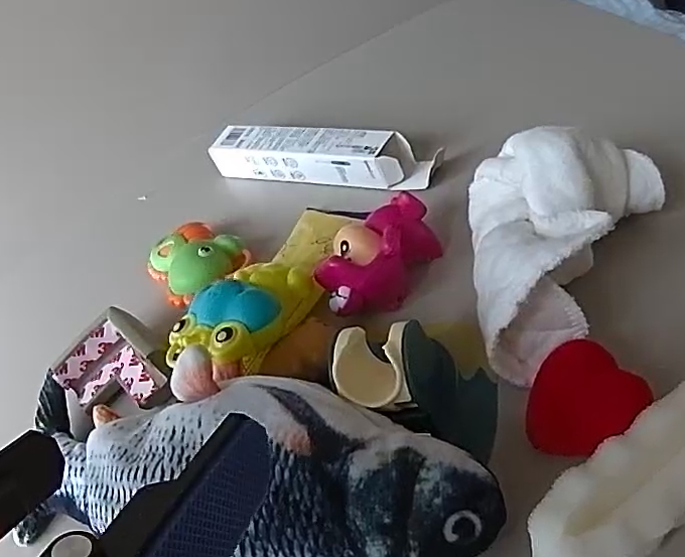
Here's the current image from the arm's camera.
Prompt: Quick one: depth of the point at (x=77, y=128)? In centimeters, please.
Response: 44.8 centimeters, roughly.

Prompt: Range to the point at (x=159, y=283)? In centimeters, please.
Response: 38.3 centimeters from the camera.

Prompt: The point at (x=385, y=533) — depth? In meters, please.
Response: Roughly 0.192 meters from the viewpoint.

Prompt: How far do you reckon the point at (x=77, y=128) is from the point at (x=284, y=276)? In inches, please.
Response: It comes to 10.5 inches.

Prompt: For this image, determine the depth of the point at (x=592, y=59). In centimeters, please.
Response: The depth is 38.2 centimeters.

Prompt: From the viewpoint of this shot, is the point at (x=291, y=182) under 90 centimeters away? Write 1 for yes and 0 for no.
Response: 1

